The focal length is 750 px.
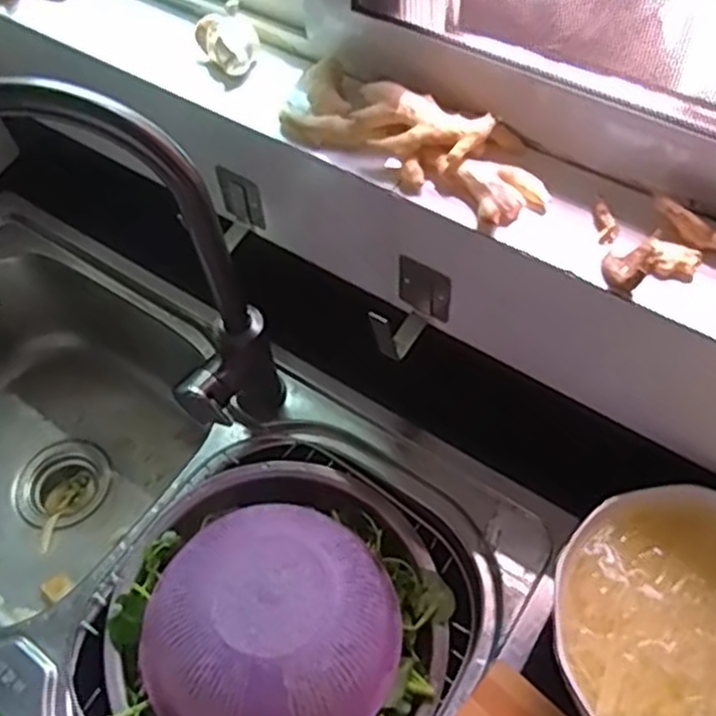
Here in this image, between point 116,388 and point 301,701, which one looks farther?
point 116,388

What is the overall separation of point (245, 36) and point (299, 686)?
0.520m

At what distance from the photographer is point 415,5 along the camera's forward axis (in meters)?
0.578

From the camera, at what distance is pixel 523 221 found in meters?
0.547

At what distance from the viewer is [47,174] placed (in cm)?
92.8

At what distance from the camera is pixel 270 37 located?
0.665 metres

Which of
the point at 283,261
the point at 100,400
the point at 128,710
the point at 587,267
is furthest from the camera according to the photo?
the point at 100,400

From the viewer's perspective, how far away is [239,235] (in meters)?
0.740

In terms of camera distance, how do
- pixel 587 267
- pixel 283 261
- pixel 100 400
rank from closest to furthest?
pixel 587 267, pixel 283 261, pixel 100 400

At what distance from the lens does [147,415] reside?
0.941m

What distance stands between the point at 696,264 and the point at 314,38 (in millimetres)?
374

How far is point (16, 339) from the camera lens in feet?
3.173

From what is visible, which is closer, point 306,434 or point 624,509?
point 624,509

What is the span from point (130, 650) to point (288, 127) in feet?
1.480

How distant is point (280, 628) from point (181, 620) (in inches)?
3.03

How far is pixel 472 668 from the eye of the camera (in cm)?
61.7

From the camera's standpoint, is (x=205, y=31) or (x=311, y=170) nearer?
(x=205, y=31)

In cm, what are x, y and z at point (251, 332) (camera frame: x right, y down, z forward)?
(-9.0, -2.2, 64.1)

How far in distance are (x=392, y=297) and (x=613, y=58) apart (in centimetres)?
33.0

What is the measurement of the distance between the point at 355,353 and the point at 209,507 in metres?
0.201

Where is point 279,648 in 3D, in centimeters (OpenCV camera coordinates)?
(-5.7, 20.8, 55.6)

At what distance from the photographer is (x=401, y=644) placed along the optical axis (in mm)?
638

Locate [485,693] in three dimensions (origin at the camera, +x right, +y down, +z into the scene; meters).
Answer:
(0.095, 0.249, 0.574)
